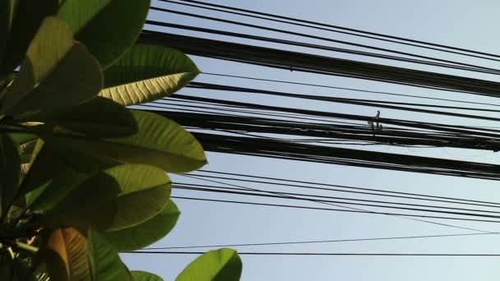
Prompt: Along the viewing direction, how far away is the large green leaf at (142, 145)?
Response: ~1.43 meters.

